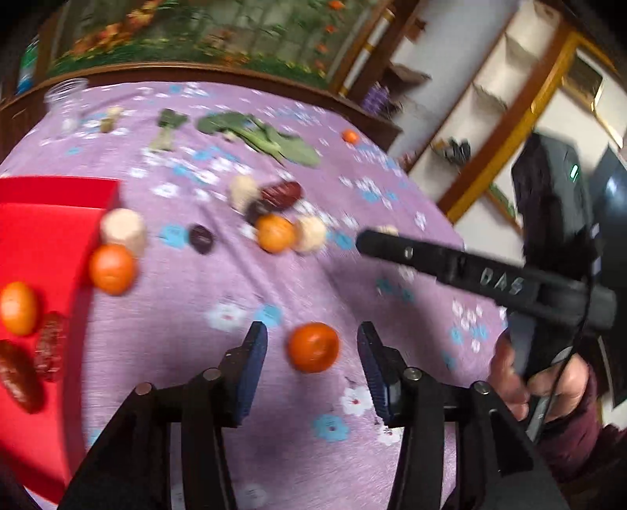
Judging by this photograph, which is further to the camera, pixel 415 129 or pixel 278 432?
pixel 415 129

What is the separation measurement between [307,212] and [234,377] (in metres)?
0.220

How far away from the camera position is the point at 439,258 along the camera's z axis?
0.103 m

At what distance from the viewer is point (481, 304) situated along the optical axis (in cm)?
33.6

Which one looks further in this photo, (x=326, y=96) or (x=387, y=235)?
(x=326, y=96)

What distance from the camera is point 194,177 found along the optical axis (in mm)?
226

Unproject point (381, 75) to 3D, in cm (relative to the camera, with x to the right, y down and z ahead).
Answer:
(46.3, -127.2, 120.6)

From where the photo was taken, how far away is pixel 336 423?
0.135m

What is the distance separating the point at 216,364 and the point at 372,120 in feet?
5.404

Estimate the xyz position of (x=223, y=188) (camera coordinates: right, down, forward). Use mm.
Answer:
(-96, -82, 238)

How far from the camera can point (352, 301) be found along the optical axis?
212mm

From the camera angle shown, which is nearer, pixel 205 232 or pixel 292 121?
pixel 205 232

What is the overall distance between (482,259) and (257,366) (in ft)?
0.347

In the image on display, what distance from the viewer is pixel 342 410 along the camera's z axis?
14.3cm

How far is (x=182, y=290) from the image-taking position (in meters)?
0.152

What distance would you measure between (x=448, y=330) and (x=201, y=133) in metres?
0.430

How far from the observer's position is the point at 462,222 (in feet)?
4.142

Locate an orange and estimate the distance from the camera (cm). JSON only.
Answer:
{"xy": [312, 346], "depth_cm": 14.2}
